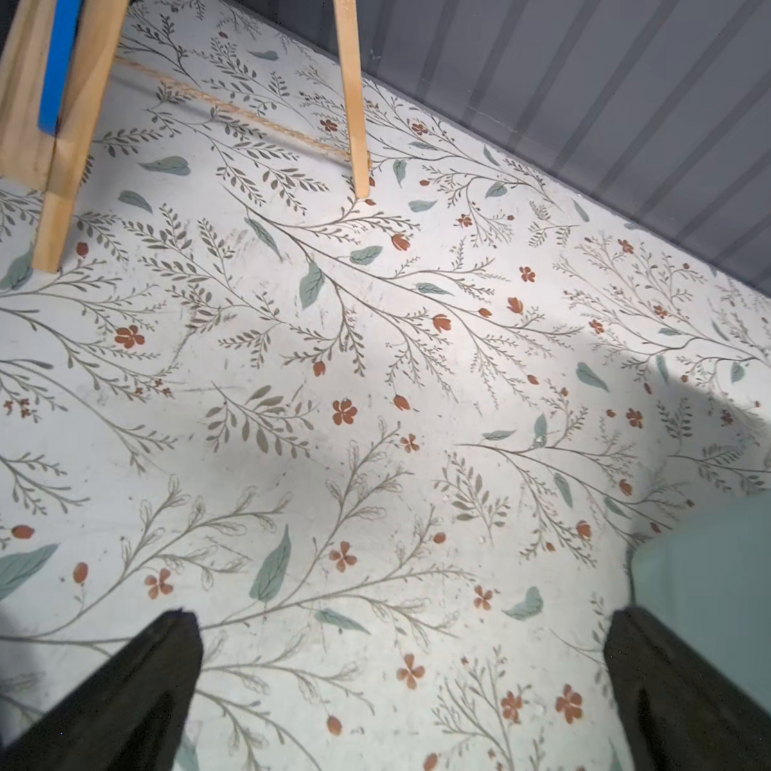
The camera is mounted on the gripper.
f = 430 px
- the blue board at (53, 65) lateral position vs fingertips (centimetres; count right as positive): -13.4
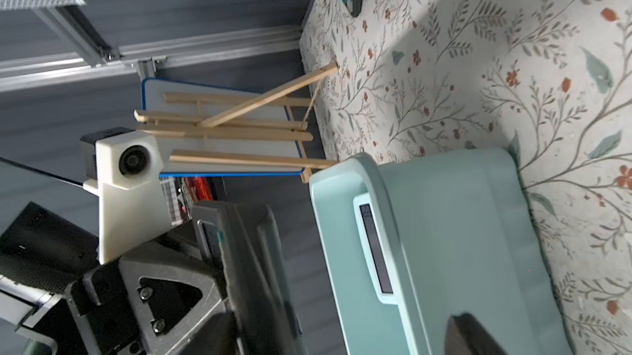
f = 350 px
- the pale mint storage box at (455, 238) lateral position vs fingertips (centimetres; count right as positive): 8.1
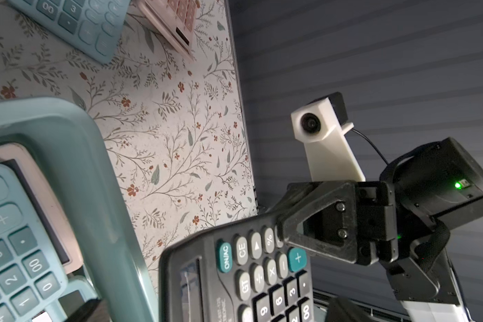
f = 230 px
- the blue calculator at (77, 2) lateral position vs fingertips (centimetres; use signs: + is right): -16.3
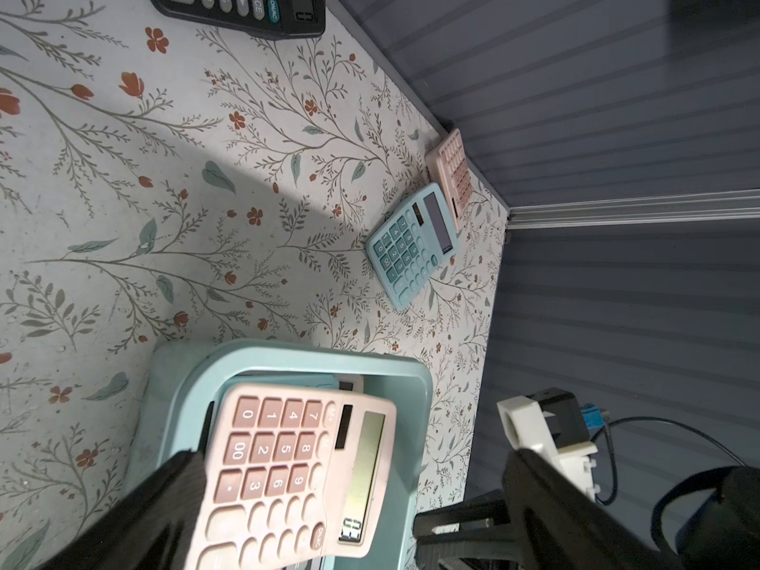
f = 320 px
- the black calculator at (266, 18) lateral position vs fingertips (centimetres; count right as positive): -7.2
